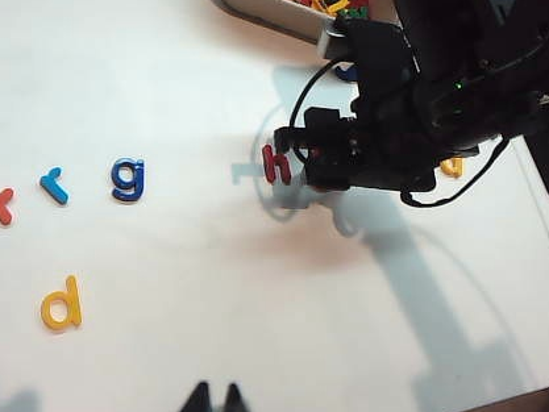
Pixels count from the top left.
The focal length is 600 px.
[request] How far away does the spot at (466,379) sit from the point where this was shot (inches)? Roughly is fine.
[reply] 19
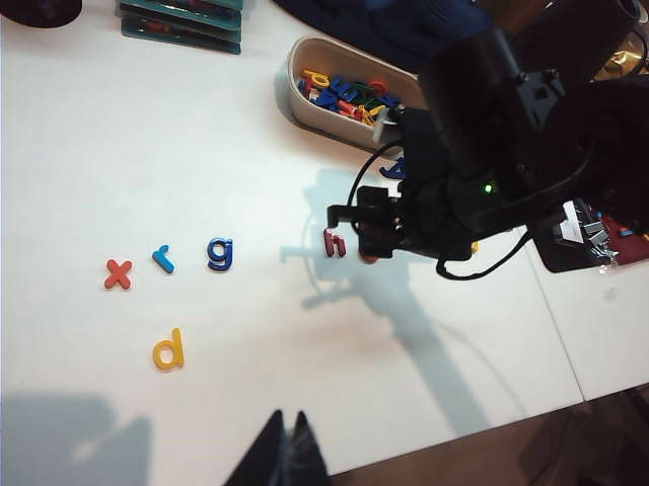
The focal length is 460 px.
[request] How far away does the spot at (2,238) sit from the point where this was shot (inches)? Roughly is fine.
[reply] 15
